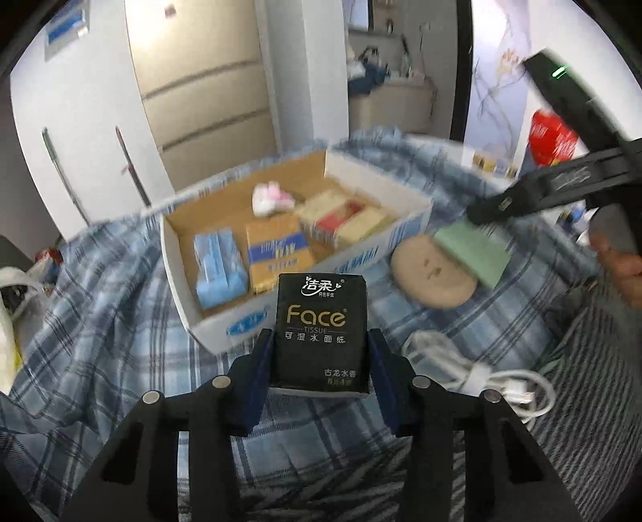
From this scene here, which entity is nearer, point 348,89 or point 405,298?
point 405,298

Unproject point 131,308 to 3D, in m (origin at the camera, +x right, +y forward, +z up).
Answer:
(-0.196, 0.198, -0.039)

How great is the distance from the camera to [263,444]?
125 millimetres

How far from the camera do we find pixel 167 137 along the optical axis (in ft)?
2.436

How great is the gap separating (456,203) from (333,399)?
11.10 inches

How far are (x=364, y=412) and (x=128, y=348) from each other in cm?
20.4

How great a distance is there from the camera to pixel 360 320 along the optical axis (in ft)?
0.386

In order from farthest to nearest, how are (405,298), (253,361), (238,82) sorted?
1. (238,82)
2. (405,298)
3. (253,361)

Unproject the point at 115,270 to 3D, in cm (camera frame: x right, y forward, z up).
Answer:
(-24.9, 22.2, 0.0)

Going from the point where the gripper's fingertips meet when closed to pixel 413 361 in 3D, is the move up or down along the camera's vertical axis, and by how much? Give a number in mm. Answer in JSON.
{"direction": "down", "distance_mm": 27}

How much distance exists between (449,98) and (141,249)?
2.143 metres

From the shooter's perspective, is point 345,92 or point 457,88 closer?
point 345,92

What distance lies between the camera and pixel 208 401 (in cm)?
6.4

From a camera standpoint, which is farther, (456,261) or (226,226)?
(226,226)

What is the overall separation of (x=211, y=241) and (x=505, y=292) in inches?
10.99

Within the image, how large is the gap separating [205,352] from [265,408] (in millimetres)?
68

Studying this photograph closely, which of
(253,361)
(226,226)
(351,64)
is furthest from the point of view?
(351,64)

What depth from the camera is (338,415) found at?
13.7 centimetres

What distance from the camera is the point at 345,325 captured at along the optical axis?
0.380 ft

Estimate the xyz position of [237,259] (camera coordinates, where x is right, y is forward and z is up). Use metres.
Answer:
(-0.076, 0.216, 0.010)

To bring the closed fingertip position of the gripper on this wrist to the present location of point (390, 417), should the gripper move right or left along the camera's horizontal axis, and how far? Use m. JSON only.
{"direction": "right", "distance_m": 0.023}

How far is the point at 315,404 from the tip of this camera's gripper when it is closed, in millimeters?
52

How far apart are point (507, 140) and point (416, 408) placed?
2.020 m

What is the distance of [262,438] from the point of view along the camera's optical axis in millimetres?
128

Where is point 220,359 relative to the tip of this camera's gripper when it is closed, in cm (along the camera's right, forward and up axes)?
(-7.6, 3.7, -3.2)

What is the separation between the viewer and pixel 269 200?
268 millimetres

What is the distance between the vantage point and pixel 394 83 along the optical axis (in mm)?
1141
